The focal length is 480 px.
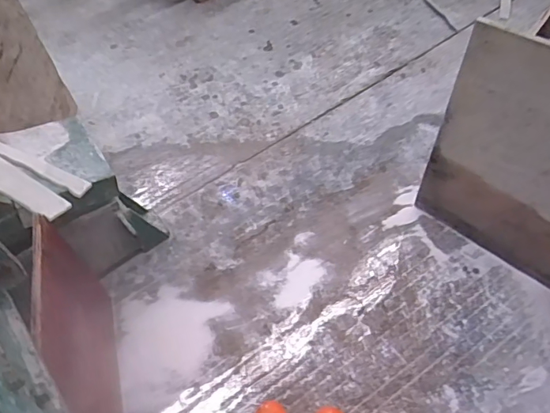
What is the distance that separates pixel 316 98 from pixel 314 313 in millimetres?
775

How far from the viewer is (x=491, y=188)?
1.172 m

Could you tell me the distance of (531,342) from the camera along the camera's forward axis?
1173 mm

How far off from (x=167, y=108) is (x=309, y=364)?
1.000 metres

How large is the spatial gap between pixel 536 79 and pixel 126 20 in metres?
1.623

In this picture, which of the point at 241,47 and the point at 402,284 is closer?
the point at 402,284

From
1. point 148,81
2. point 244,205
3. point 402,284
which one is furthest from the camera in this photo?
point 148,81

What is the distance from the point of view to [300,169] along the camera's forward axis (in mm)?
1495

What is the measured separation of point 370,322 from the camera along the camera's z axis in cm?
121.6

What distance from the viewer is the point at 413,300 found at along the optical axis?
1.245 meters

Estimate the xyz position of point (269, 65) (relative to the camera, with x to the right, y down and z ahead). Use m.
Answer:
(-0.020, -0.524, 1.781)

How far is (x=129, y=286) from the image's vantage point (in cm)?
127.5

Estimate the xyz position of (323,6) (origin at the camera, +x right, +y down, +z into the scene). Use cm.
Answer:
(19.5, -80.8, 195.3)

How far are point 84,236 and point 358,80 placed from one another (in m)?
1.074

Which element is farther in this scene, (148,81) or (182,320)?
(148,81)

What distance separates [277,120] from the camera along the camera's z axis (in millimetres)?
1616

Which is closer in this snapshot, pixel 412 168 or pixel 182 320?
pixel 182 320

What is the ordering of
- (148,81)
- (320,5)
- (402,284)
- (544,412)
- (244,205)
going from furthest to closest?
1. (320,5)
2. (148,81)
3. (244,205)
4. (402,284)
5. (544,412)

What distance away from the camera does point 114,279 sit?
4.193 feet

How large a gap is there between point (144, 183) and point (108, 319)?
50.2 cm

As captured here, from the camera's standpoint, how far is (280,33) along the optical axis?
1880 millimetres

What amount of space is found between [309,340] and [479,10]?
1442 mm

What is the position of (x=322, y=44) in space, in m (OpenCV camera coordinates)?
(0.178, -0.617, 1.841)
